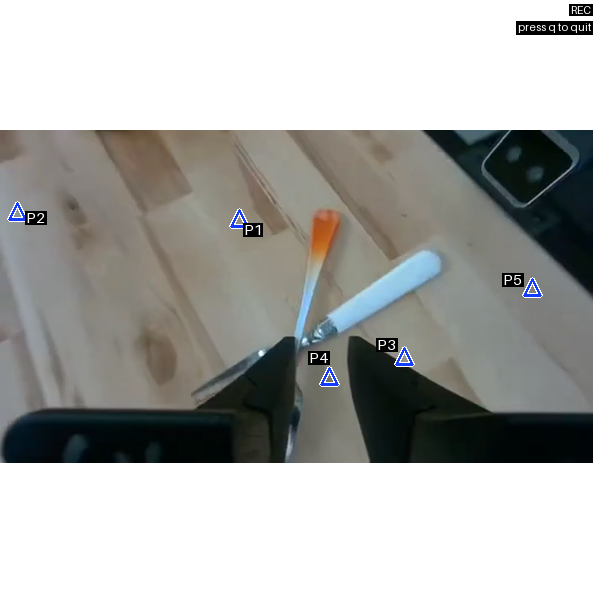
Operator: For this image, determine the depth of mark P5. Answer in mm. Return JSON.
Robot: {"result_mm": 192}
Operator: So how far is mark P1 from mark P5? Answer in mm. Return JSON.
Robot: {"result_mm": 200}
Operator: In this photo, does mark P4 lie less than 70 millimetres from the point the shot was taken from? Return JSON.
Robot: {"result": false}
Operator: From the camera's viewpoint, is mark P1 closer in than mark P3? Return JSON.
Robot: {"result": false}
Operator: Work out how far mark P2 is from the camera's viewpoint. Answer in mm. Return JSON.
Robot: {"result_mm": 214}
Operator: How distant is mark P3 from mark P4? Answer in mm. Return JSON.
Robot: {"result_mm": 46}
